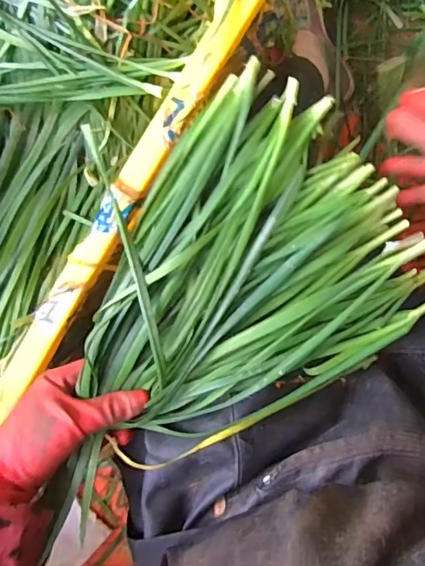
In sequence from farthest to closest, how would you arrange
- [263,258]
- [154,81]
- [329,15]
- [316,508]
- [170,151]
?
[329,15] → [154,81] → [170,151] → [263,258] → [316,508]

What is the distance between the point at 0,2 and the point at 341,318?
45.5 cm

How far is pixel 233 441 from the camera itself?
40.7 centimetres

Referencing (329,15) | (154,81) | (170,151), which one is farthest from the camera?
(329,15)

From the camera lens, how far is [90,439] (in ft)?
1.353

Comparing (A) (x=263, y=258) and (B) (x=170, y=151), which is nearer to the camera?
(A) (x=263, y=258)

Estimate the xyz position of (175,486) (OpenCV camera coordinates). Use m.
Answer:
(-0.024, 0.169, 0.419)

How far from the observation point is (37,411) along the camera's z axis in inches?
15.50

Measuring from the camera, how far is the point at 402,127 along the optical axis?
361 millimetres

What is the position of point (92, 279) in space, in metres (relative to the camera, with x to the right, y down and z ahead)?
(-0.099, -0.006, 0.447)

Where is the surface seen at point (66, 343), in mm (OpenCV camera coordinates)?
(-125, 52, 470)

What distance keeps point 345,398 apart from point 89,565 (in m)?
0.647

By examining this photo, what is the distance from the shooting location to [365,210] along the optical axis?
36.9 cm

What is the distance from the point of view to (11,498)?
0.371 m

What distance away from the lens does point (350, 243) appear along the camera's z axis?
1.250 ft

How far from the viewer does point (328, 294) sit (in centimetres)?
37.8

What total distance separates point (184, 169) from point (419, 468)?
322 mm

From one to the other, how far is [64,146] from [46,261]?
0.419 feet

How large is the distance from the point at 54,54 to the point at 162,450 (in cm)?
38.5

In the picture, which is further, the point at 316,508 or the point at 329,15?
the point at 329,15

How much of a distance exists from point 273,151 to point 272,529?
0.265 metres

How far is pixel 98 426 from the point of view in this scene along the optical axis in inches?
15.67

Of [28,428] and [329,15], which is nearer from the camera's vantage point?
[28,428]
